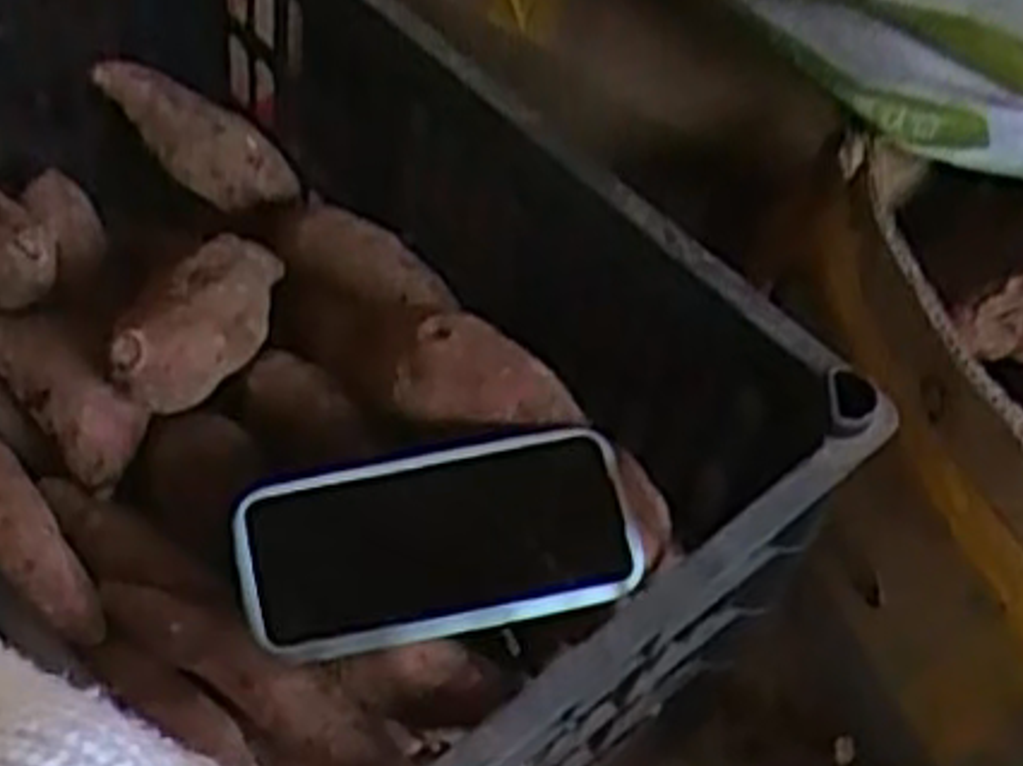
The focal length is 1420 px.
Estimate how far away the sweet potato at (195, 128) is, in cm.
81.8
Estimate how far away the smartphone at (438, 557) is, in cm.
62.0
